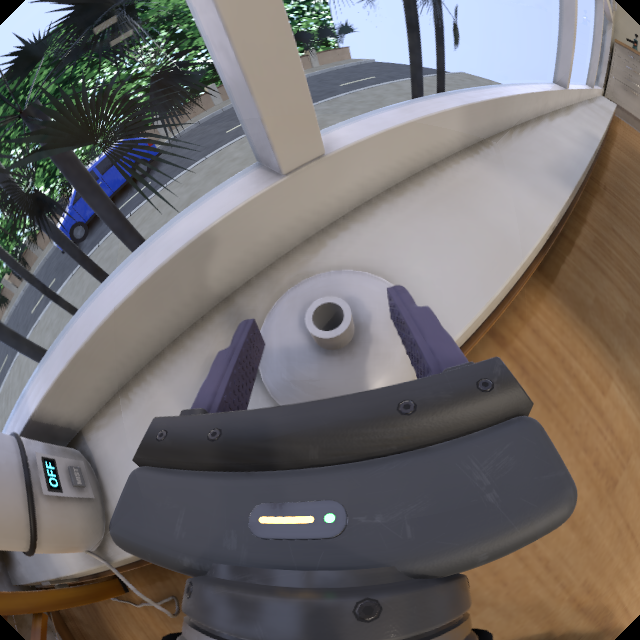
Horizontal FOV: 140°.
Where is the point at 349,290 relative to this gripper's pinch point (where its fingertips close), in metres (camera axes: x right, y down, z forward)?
(0.022, -0.022, 0.057)

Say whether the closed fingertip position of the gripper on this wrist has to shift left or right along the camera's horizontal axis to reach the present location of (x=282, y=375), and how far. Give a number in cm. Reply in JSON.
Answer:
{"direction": "left", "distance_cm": 2.9}

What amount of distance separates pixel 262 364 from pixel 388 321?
105mm

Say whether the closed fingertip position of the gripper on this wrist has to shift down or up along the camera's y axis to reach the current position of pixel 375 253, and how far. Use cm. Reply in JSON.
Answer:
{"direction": "up", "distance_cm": 6.6}

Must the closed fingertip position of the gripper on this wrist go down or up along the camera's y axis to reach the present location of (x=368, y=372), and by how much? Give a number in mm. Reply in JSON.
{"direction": "down", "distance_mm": 38}

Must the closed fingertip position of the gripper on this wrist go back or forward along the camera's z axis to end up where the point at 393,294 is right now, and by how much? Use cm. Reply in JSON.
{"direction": "back", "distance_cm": 1.9}

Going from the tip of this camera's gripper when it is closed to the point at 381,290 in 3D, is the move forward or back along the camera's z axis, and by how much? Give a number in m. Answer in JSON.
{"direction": "forward", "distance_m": 0.052}

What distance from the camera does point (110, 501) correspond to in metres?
0.18

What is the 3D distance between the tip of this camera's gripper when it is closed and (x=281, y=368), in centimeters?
6.2

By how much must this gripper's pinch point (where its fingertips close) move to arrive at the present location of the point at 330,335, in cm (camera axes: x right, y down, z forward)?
(0.5, 1.2, 1.7)

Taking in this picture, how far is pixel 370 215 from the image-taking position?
282 millimetres

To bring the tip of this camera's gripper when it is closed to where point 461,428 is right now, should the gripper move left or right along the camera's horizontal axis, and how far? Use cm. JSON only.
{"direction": "right", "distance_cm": 2.8}

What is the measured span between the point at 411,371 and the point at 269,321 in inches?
4.81

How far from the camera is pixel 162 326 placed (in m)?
0.24

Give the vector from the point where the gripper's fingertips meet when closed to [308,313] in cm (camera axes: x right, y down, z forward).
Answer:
(-0.9, -0.3, 2.8)

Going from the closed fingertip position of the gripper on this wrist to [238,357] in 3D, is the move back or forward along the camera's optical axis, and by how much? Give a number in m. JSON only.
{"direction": "back", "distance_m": 0.033}

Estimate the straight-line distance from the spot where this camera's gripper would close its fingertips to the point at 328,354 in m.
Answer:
0.04

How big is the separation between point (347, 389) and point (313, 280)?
0.330 feet

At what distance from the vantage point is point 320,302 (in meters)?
0.18

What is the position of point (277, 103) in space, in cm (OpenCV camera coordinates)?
(-3.3, -17.0, 15.4)
